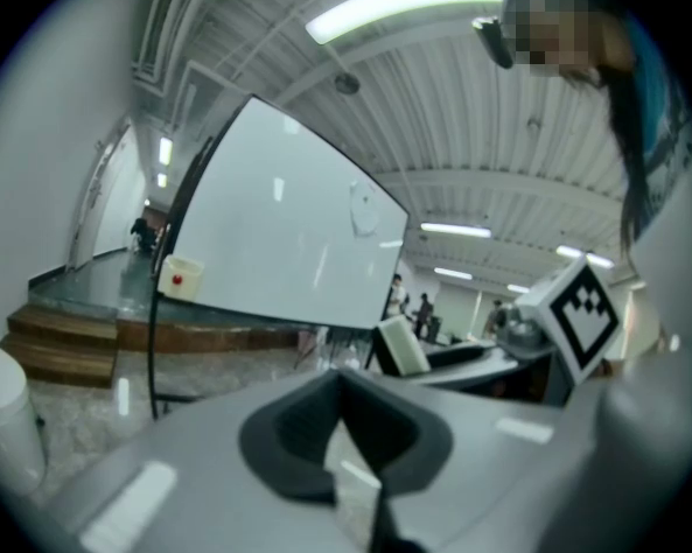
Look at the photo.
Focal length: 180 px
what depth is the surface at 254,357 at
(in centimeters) 180.6 cm
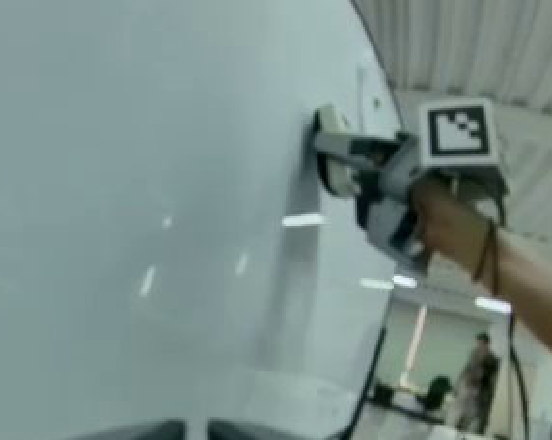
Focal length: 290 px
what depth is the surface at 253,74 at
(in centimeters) 30.4 cm
